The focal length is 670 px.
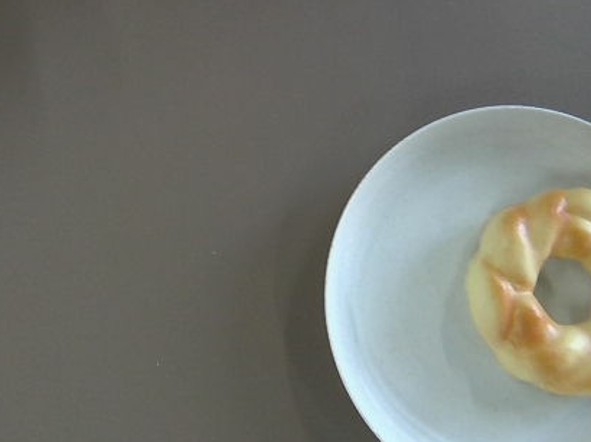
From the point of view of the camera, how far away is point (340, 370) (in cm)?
33.4

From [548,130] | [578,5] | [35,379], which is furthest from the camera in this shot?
[578,5]

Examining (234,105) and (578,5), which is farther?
(578,5)

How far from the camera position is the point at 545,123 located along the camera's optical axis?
0.361 metres

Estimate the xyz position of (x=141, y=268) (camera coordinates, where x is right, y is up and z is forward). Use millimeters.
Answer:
(-80, -25, 348)

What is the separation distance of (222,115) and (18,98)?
0.361 ft

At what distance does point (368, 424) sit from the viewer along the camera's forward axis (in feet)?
1.100

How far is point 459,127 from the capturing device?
0.355 m

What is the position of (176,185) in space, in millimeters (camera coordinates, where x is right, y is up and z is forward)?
(-63, 19, 354)

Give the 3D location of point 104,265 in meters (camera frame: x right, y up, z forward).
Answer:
(-0.100, -0.023, 0.346)

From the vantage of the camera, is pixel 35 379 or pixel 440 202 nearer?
pixel 35 379

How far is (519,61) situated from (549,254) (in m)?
0.110

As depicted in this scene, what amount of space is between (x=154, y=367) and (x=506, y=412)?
18.4 cm

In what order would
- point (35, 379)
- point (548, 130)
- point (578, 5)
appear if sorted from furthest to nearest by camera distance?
1. point (578, 5)
2. point (548, 130)
3. point (35, 379)

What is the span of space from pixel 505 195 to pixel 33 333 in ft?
0.854

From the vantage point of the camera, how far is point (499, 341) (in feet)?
1.117

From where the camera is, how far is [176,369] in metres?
0.344

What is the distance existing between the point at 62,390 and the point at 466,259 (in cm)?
22.1

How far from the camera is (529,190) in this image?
373 mm

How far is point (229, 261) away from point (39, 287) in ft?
0.326

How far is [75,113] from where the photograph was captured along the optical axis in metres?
0.353

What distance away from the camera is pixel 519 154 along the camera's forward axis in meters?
0.369

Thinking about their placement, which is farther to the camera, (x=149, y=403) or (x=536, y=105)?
(x=536, y=105)
